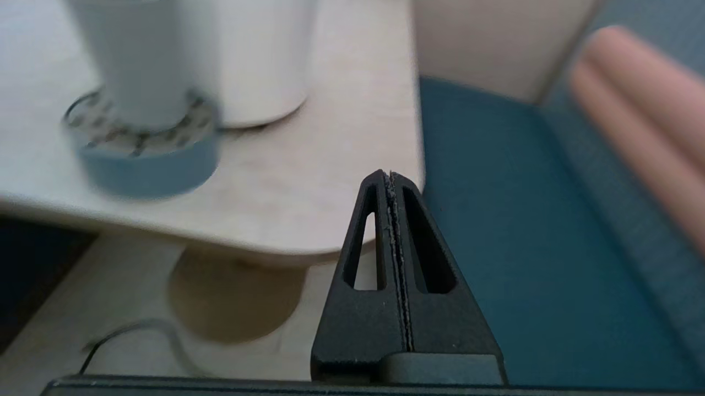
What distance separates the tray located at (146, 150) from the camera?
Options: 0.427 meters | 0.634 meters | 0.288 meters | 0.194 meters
0.288 meters
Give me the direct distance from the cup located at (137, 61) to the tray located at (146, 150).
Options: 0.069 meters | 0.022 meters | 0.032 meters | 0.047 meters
0.069 meters
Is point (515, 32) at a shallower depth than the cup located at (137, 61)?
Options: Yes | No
No
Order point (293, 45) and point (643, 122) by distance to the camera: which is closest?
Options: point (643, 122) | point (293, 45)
point (293, 45)
